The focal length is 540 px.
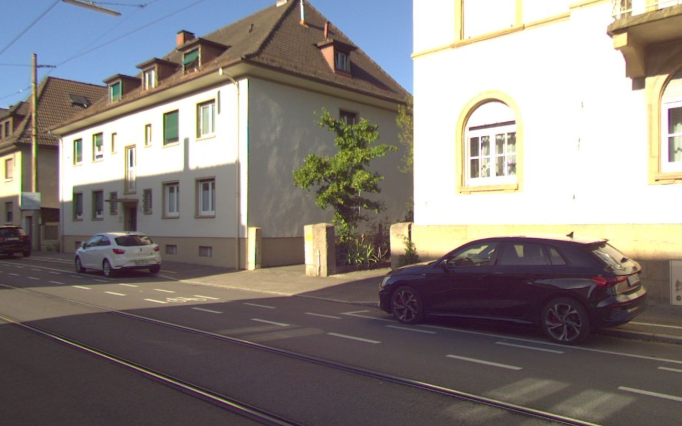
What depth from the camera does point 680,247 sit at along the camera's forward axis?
8800 mm

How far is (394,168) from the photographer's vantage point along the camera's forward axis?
24393 millimetres

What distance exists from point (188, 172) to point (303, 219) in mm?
5054

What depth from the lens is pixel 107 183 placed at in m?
27.3

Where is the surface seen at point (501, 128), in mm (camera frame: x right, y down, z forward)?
(3813, -1948, 12424)

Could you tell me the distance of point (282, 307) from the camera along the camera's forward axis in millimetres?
11491

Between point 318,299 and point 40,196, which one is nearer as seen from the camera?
point 318,299

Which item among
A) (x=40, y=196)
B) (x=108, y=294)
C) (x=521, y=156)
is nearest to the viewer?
(x=521, y=156)

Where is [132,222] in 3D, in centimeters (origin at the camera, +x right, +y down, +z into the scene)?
(-961, 46, 2580)

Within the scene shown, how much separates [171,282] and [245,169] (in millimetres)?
4377

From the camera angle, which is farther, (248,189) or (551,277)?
(248,189)

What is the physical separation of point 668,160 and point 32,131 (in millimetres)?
40462

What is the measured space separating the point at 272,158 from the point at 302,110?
2365 mm

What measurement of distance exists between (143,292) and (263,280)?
3.59 metres

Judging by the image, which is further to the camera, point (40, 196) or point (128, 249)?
point (40, 196)

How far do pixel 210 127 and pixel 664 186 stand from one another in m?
16.3

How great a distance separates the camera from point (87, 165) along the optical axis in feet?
95.6

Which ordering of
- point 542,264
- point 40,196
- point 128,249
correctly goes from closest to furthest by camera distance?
1. point 542,264
2. point 128,249
3. point 40,196

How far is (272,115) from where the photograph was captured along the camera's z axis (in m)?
19.7

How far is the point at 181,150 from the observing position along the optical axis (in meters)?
22.1

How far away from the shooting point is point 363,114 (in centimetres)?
2300

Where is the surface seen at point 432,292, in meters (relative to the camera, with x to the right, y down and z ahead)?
(1.46, 1.23, 8.43)

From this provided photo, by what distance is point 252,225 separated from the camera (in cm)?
1897
